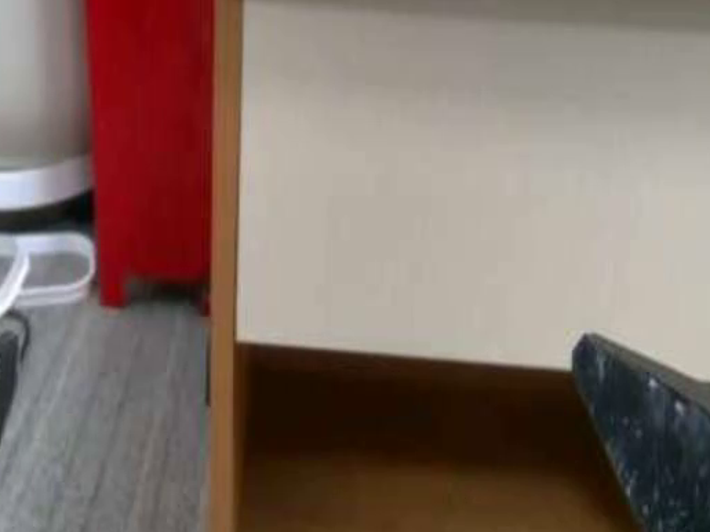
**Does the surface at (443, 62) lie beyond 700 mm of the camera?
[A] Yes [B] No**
[B]

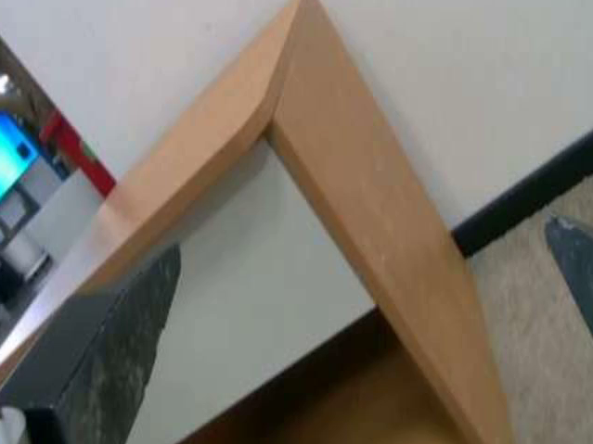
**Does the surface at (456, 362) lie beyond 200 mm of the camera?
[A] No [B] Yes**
[B]

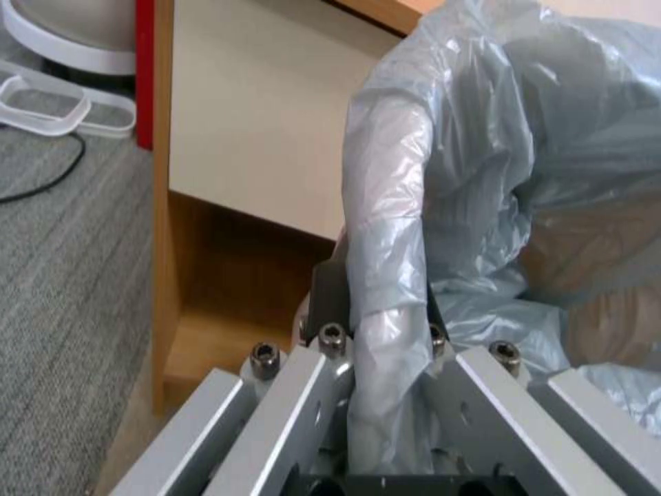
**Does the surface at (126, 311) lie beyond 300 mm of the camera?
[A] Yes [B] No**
[A]

